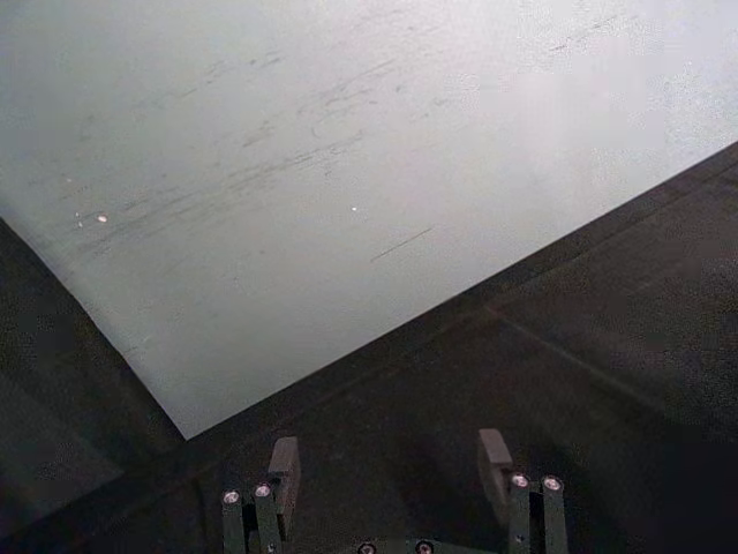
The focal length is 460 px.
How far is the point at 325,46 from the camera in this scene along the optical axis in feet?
2.078

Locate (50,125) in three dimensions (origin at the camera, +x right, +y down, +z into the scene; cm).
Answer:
(-39.6, -17.9, 55.5)

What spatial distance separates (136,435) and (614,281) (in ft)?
2.093

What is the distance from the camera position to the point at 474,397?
13.16 inches

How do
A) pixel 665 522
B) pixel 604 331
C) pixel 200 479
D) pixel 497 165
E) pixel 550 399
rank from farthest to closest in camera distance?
pixel 497 165, pixel 200 479, pixel 604 331, pixel 550 399, pixel 665 522

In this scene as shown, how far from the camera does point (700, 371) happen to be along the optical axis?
29.0 cm

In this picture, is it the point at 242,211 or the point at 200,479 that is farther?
the point at 242,211

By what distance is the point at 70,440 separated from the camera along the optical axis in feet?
1.901

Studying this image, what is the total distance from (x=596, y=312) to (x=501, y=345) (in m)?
0.082

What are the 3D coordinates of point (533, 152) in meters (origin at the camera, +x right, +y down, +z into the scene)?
(0.286, -0.206, 0.797)

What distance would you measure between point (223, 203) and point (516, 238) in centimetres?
51.8

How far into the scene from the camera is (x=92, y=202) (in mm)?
596

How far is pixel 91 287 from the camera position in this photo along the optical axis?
0.628 meters

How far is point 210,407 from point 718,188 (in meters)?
0.744

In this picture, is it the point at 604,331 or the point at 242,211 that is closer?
the point at 604,331

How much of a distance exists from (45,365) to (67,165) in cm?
25.3

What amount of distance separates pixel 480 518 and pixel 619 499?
0.245 feet

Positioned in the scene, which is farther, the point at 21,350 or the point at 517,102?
the point at 517,102

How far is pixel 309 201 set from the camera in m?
0.691

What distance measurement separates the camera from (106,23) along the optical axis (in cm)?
54.2

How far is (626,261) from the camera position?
16.08 inches

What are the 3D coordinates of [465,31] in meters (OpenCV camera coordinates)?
(0.145, -0.366, 0.694)

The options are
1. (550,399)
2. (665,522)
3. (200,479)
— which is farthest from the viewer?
(200,479)
